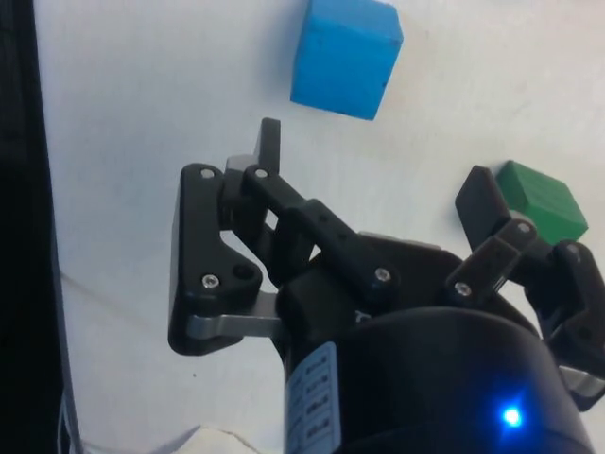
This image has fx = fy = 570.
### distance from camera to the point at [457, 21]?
0.342 metres

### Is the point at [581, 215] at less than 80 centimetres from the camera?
Yes

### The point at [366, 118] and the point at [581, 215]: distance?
0.166 metres

